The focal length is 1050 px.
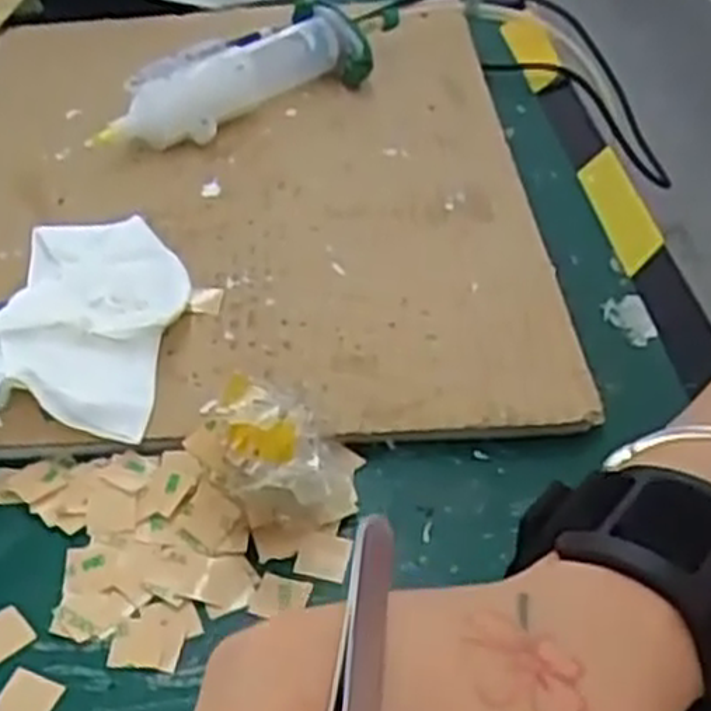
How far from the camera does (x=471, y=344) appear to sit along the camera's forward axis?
0.371m

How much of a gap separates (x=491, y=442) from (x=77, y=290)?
0.158 m

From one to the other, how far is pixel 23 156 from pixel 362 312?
196mm

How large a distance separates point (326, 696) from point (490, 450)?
0.605ft

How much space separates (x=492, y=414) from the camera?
1.129 ft

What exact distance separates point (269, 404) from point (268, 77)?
232 mm

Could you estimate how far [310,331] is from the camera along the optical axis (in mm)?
375

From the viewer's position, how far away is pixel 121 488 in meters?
0.326

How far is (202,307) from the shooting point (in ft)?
1.274

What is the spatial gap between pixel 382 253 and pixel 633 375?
0.104m

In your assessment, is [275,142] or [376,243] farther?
[275,142]

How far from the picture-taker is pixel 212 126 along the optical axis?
1.542 ft

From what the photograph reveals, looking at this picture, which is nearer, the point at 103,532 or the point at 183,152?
the point at 103,532

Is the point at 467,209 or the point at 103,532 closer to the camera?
the point at 103,532

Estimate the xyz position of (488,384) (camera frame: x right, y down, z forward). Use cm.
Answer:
(4.4, 1.0, 35.4)

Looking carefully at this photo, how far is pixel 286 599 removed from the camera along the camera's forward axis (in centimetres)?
30.0

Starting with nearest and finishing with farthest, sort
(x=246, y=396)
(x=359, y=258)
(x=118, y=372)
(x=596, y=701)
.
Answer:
(x=596, y=701), (x=246, y=396), (x=118, y=372), (x=359, y=258)

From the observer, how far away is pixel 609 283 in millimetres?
414

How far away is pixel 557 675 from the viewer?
181 mm

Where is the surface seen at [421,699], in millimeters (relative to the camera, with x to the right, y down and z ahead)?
(11, 58, 175)

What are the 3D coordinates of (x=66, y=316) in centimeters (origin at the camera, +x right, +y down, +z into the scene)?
(-10.2, -1.4, 36.3)

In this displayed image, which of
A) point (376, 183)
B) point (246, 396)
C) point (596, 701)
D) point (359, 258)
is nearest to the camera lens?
point (596, 701)

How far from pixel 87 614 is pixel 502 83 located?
1.163ft
